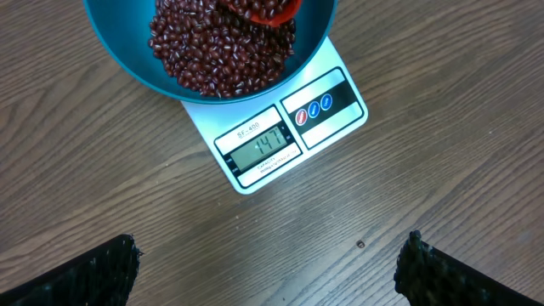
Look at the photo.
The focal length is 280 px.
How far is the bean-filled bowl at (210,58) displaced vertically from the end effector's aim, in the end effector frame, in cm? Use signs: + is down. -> -4.4
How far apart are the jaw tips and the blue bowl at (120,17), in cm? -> 20.8
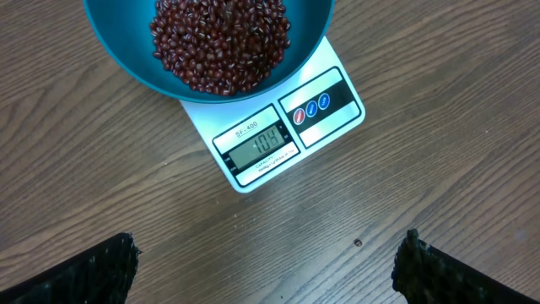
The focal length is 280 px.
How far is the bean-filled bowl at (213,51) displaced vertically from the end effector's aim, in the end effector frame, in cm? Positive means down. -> -4.9
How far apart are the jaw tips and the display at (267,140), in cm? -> 17.7
